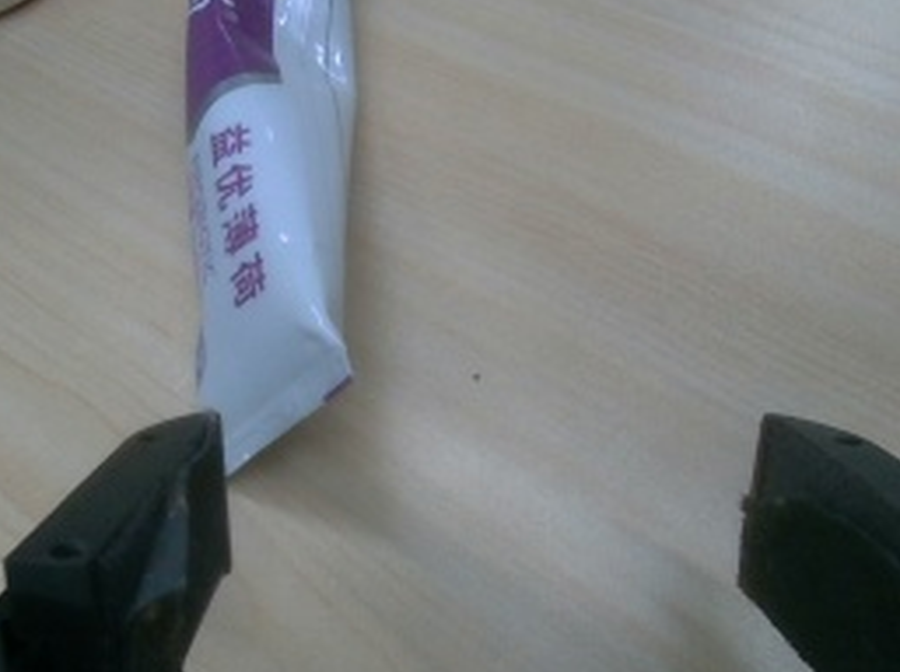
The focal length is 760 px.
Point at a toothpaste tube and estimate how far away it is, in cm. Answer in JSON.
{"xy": [271, 61], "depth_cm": 15.3}
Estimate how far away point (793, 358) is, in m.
0.140
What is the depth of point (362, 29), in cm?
19.7
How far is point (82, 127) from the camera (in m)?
0.192
